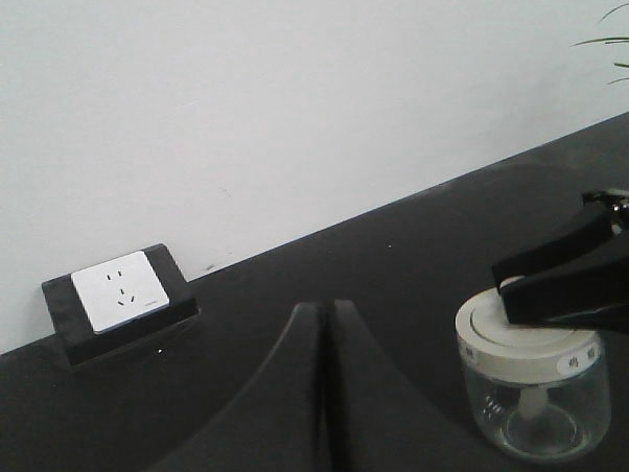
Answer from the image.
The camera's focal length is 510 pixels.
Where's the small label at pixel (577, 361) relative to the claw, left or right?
Right
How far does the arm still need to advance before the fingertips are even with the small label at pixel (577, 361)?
124 millimeters
